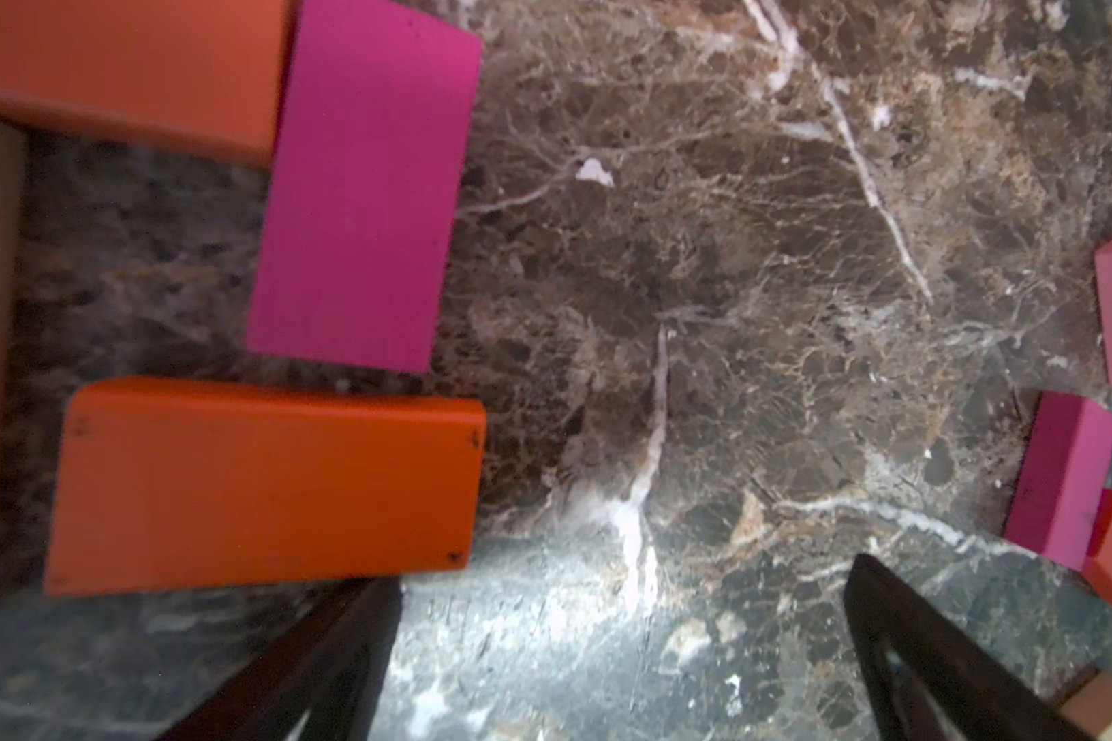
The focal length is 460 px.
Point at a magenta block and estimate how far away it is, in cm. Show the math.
Pixel: (363, 178)
Edge pixels: (334, 363), (395, 3)
Span in pixels = √((395 - 334)² + (363 - 3)²) = 365 px
Physical span ≈ 5.9 cm
Distance from the camera = focal length × physical span / span in pixels = 460 × 5.9 / 365 = 7.4 cm
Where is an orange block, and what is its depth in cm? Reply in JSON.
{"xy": [264, 483], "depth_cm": 7.5}
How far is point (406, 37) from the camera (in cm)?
8.1
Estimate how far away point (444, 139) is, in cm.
8.4
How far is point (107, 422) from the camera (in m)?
0.067
